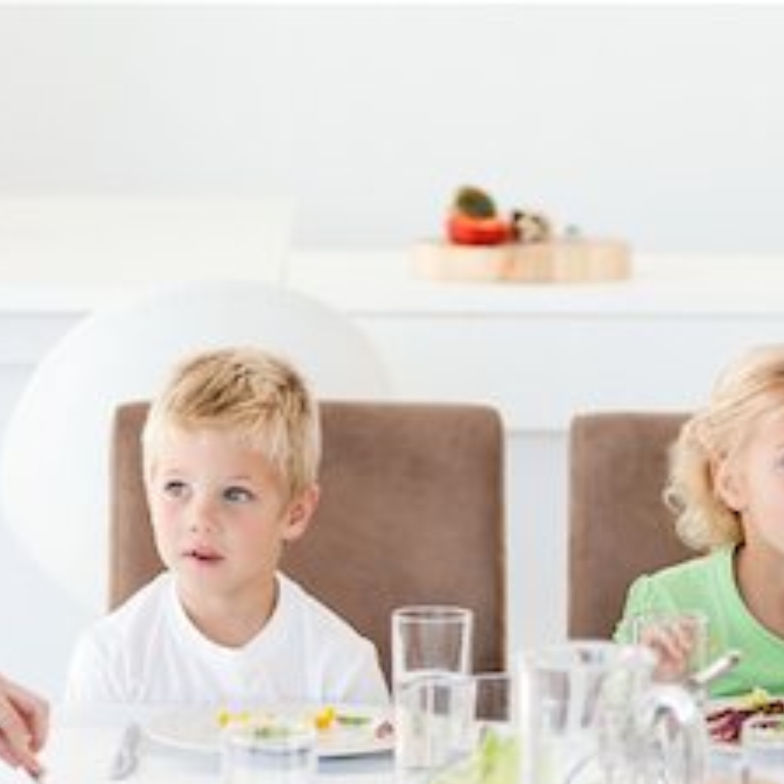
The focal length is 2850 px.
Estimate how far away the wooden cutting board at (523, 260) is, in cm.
402.7
